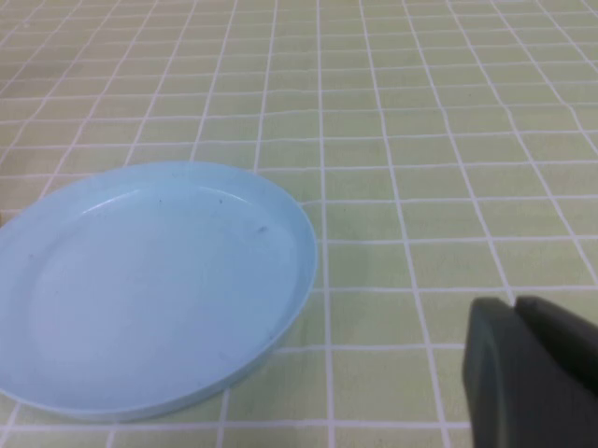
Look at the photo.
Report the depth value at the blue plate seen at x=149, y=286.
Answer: 338 mm.
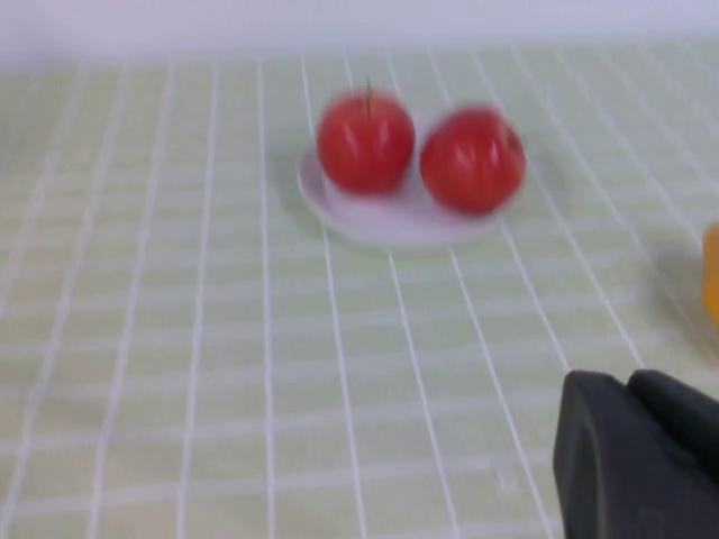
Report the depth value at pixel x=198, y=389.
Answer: 389 mm.
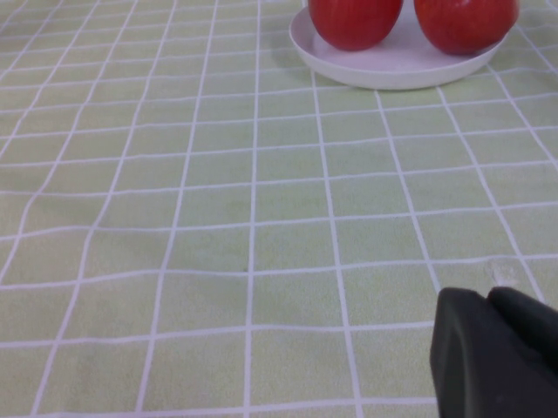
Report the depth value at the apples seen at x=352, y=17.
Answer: 457 mm.
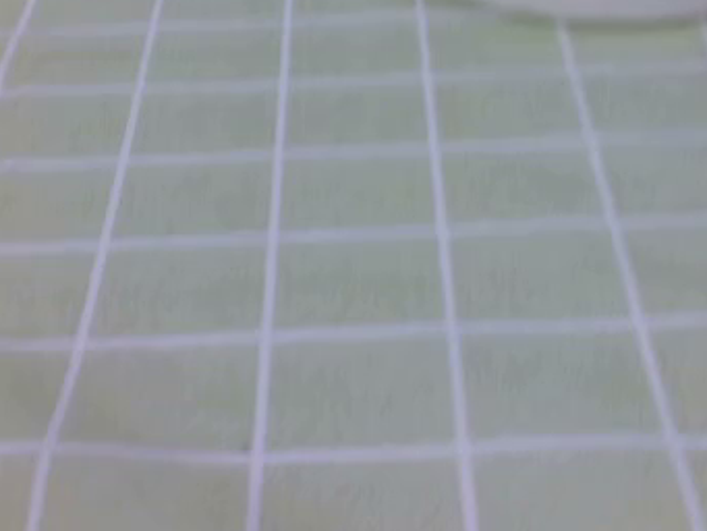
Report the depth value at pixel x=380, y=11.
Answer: 491 mm.
